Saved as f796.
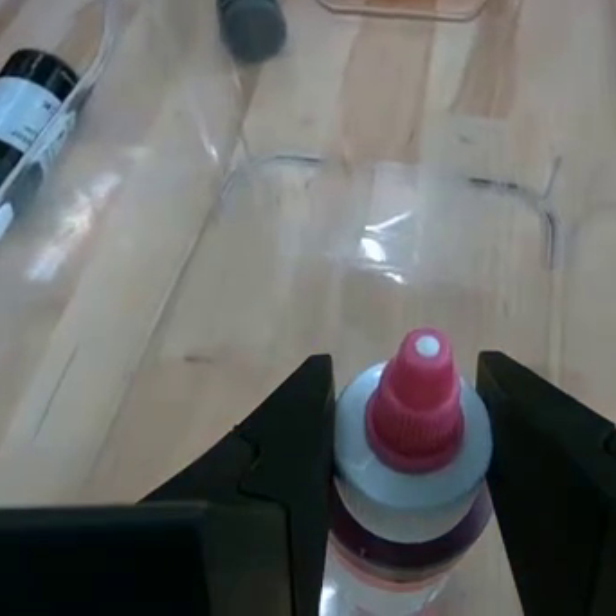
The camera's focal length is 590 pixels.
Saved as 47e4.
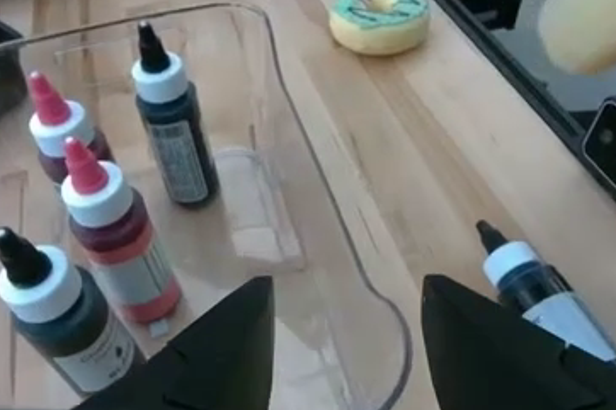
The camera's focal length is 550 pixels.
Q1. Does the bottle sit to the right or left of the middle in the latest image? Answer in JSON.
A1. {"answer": "left"}

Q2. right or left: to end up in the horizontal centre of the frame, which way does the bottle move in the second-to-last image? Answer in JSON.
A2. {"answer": "left"}

